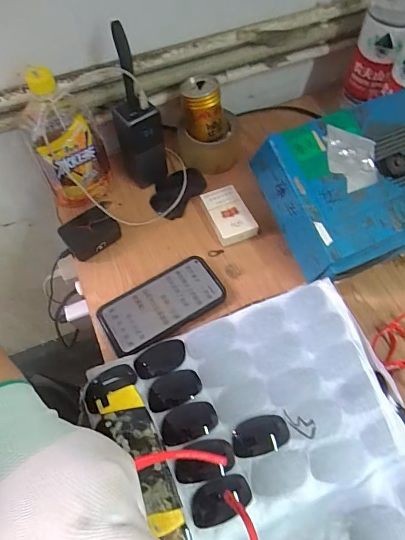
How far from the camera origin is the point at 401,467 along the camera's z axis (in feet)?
1.172

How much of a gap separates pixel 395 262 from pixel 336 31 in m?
0.408

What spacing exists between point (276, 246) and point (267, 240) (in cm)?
1.6

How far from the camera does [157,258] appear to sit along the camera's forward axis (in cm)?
55.4

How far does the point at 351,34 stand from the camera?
66.1 centimetres

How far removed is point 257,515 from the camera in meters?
0.341

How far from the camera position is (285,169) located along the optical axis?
463 millimetres

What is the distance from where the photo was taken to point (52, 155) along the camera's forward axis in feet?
1.604

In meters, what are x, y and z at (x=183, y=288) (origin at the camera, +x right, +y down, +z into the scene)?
(-0.026, 0.025, 0.514)

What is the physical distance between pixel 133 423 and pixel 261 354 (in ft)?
0.479

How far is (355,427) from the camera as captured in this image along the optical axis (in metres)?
0.364

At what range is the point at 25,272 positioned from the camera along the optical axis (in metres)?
0.823

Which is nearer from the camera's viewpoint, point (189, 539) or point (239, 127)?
point (189, 539)

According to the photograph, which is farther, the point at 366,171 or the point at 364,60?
the point at 364,60

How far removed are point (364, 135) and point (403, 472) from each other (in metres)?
0.390

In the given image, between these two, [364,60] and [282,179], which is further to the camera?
[364,60]

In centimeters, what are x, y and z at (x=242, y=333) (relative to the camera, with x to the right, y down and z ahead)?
(4.3, 6.9, 40.9)

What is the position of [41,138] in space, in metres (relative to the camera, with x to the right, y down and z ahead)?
(-0.236, -0.193, 0.554)

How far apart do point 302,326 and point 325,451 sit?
0.403 ft

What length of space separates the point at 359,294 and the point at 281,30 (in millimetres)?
426

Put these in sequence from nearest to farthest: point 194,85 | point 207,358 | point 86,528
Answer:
point 86,528 < point 207,358 < point 194,85

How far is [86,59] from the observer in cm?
57.9

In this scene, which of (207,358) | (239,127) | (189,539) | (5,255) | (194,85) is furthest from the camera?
(5,255)
